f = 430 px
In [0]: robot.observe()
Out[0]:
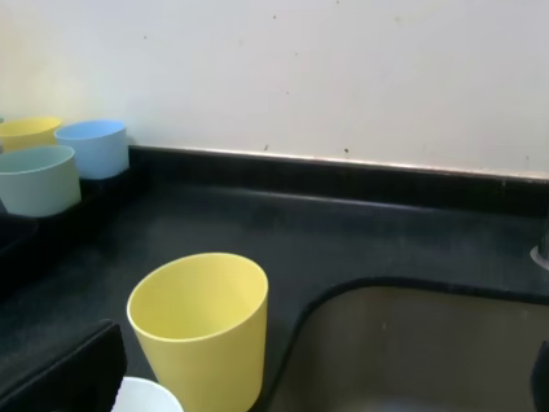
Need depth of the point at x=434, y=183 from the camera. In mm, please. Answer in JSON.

{"answer_mm": 460}

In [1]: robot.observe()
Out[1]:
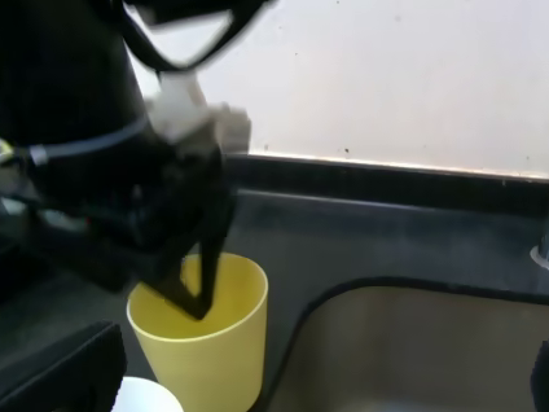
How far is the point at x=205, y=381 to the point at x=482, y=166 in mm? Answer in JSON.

{"answer_mm": 371}

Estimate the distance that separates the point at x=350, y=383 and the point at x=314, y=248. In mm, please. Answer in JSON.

{"answer_mm": 135}

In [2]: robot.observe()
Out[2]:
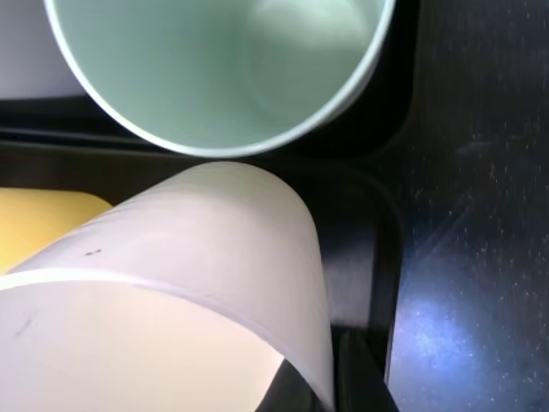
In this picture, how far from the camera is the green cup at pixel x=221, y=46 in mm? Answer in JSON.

{"answer_mm": 152}

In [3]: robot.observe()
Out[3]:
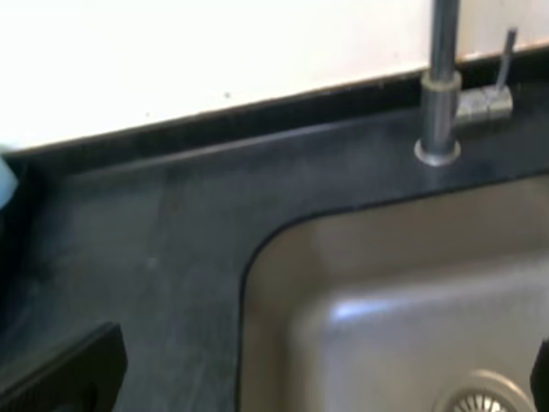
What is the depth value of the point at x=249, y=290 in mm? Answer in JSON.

{"answer_mm": 408}

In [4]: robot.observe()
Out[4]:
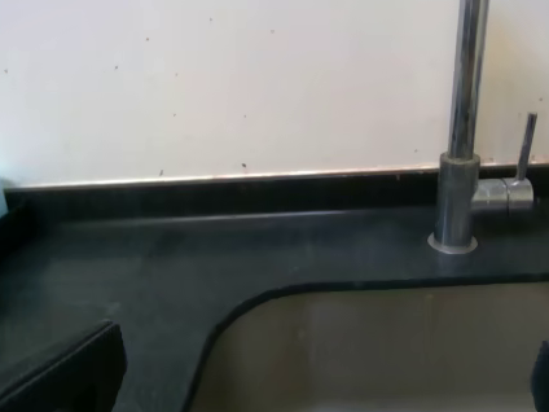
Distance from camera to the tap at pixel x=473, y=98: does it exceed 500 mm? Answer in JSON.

{"answer": false}

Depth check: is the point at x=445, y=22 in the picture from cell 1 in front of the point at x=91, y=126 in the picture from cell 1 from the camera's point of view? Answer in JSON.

{"answer": false}

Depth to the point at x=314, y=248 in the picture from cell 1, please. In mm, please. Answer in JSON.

{"answer_mm": 423}

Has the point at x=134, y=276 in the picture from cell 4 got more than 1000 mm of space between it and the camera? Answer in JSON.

{"answer": false}

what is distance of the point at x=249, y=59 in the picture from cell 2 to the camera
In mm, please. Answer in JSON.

{"answer_mm": 164}

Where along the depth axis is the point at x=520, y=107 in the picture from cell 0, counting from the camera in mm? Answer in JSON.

{"answer_mm": 411}

